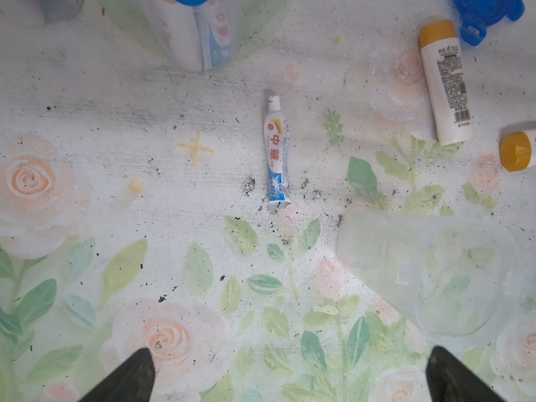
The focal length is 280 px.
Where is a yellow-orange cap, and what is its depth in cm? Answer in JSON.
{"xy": [441, 29], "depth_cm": 29.0}
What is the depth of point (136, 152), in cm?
25.2
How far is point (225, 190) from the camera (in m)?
0.271
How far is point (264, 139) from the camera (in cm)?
27.7
